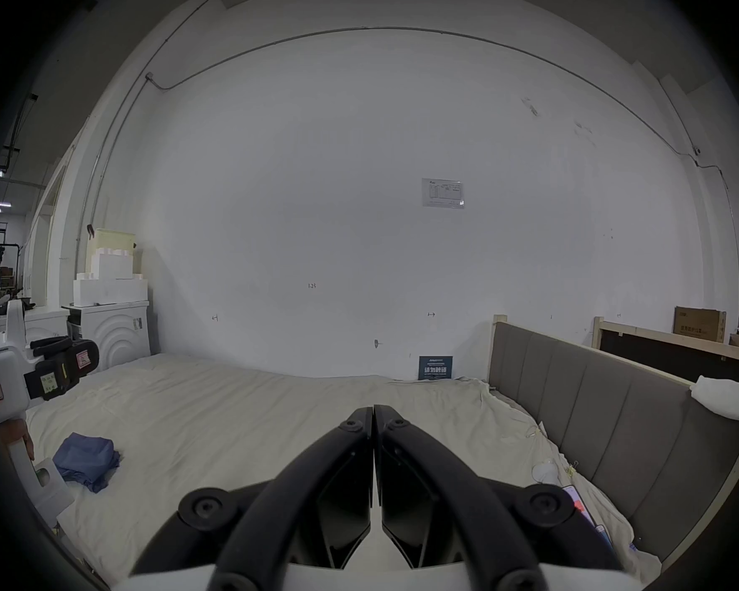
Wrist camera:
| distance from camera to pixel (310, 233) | 118.3 cm |
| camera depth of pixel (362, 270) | 117.0 cm |
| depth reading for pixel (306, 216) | 118.3 cm |
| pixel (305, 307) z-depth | 119.3 cm |
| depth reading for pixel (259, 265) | 120.7 cm |
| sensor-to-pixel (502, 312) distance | 112.0 cm |
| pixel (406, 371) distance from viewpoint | 116.2 cm |
